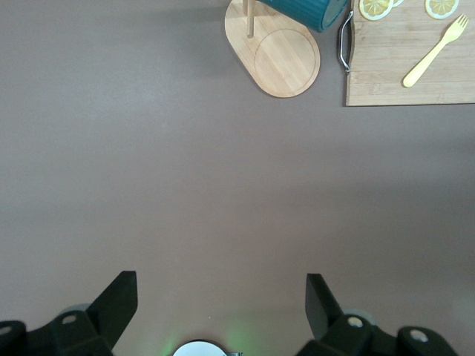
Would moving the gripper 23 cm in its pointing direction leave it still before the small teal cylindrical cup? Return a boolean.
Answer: False
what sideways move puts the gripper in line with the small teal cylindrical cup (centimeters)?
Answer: right 9.2
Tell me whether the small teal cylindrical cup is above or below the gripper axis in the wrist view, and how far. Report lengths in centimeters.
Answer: up 22.9
